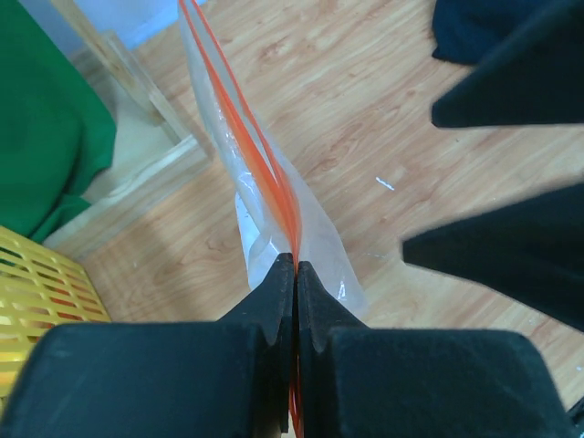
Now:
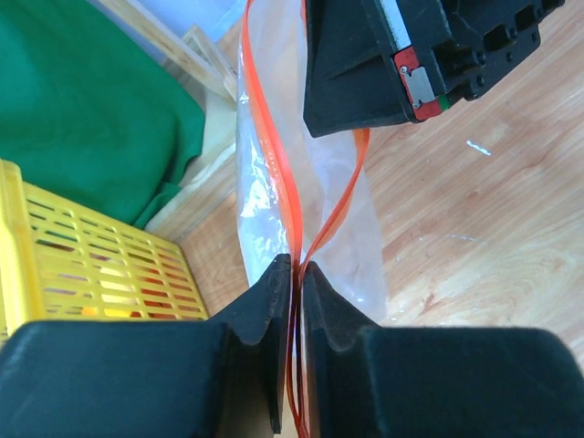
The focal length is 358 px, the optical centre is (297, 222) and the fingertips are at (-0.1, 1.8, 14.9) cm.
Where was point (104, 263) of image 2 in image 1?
[15, 282]
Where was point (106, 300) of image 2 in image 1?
[24, 325]
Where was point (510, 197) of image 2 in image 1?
[409, 223]
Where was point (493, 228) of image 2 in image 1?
[398, 247]
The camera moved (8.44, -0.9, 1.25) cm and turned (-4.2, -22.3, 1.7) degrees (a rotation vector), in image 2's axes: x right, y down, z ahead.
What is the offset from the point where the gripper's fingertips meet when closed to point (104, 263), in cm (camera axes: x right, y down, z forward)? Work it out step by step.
Match in image 1: (15, 282)
Lens distortion: small
Without the rotation = (15, 282) rotated by (4.2, 22.3, -1.7) degrees = (197, 252)
Disparity in x = 197 − 104 = 93 px
Pixels from centre = 197 − 297 = -100 px
Depth = (focal length × move right − pixels from centre × move ahead) / disparity = (358 × 8.44 − (-100) × 1.25) / 93 = (3021.52 − (-125)) / 93 = 3146.52 / 93 = 33.8 cm
Right of the camera ≈ -18.5 cm
Down from the camera ≈ 3.9 cm
From the fingertips = (right, down, depth) − fingertips = (-18.5, 3.9, 33.8) − (-0.1, 1.8, 14.9) = (-18.4, 2.1, 18.9) cm
Between the fingers? no
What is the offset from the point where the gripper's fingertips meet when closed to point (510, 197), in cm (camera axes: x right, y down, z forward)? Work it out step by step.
Match in image 1: (409, 223)
Lens distortion: small
Without the rotation = (409, 223) rotated by (4.2, 22.3, -1.7) degrees = (594, 187)
Disparity in x = 594 − 510 = 84 px
Pixels from centre = 594 − 297 = 297 px
Depth = (focal length × move right − pixels from centre × move ahead) / disparity = (358 × 8.44 − 297 × 1.25) / 84 = (3021.52 − 371.25) / 84 = 2650.27 / 84 = 31.6 cm
Right of the camera ≈ 19.1 cm
Down from the camera ≈ -2.2 cm
From the fingertips = (right, down, depth) − fingertips = (19.1, -2.2, 31.6) − (-0.1, 1.8, 14.9) = (19.2, -4.0, 16.7) cm
Between the fingers? no
